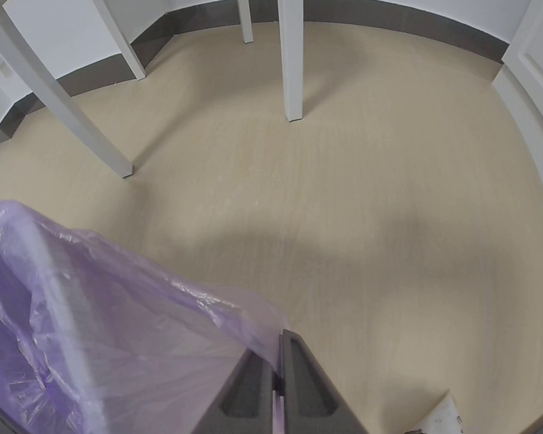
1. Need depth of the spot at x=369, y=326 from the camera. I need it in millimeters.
About 237 mm
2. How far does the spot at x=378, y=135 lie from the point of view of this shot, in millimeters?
About 346 mm
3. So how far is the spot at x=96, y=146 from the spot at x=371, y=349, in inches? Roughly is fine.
About 19 in
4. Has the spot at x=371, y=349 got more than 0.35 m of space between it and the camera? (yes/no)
No
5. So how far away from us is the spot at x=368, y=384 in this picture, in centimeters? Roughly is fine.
About 21 cm
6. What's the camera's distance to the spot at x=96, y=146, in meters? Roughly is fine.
About 0.29 m
